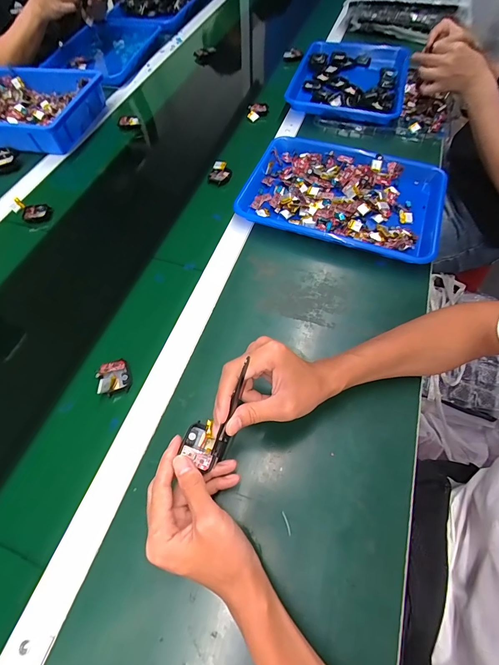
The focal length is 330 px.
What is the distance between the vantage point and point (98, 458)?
39.1 centimetres

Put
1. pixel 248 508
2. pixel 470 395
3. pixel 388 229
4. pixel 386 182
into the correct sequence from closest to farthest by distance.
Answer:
1. pixel 248 508
2. pixel 388 229
3. pixel 386 182
4. pixel 470 395

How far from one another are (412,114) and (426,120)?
0.032 meters

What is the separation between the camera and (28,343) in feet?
3.275

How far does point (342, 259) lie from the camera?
1.758ft

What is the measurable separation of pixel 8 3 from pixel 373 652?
5.134ft

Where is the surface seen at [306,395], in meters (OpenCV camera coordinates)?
(0.058, 0.064, 0.334)

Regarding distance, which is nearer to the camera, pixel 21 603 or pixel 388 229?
pixel 21 603

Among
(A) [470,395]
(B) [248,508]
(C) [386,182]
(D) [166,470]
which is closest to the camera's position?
(D) [166,470]

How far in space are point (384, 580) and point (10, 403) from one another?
107.3cm

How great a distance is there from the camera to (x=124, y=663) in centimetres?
29.5

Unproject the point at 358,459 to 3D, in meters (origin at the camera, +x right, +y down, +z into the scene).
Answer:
(0.125, 0.145, 0.375)

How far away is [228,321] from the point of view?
46.3 centimetres

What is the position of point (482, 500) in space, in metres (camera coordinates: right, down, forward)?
(0.264, 0.190, 0.372)

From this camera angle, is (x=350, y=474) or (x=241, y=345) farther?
(x=241, y=345)

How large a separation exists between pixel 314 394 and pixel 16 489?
1.162ft

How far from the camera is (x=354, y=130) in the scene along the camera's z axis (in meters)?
0.709

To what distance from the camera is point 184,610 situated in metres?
0.311

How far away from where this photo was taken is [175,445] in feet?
1.054

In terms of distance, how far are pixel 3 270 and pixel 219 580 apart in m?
0.681

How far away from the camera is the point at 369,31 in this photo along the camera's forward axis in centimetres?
96.7

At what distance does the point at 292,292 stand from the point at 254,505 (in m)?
0.291

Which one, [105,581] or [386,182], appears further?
[386,182]
